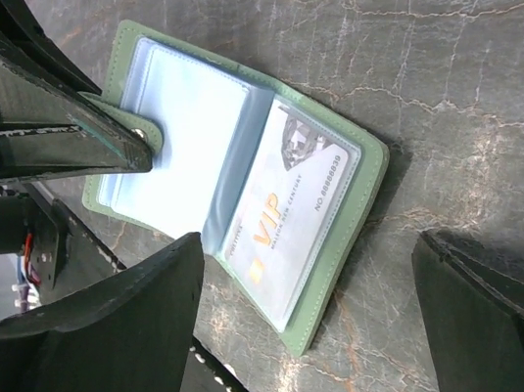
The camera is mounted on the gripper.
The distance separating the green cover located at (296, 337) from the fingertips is six centimetres.
